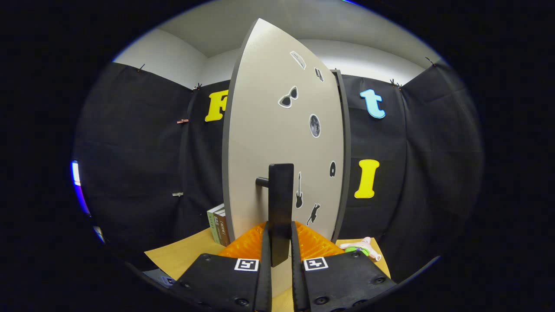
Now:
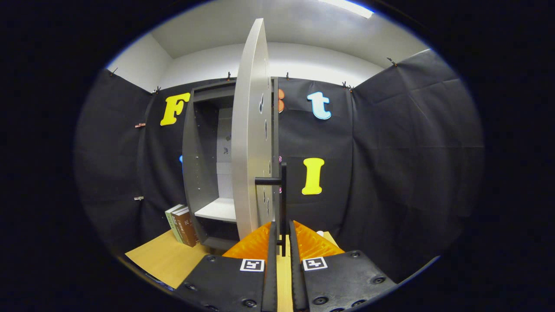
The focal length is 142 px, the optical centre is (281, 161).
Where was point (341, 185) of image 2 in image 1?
[393, 189]
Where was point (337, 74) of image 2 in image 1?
[384, 72]
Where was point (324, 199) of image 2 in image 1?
[375, 204]
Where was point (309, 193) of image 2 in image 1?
[362, 197]
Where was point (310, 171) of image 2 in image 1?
[364, 173]
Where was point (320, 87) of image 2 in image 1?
[370, 84]
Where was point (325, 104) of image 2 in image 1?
[378, 102]
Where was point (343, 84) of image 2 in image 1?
[391, 82]
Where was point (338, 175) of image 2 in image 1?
[391, 179]
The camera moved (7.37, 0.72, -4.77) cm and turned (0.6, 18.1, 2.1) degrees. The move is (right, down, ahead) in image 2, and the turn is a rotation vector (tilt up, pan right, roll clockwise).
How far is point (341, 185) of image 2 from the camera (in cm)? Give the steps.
In image 1: (393, 189)
Lens distortion: too large to triangulate
Depth by eye ≈ 111.9 cm
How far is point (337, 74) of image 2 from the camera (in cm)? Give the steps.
In image 1: (384, 72)
Lens distortion: too large to triangulate
Depth by eye ≈ 107.0 cm
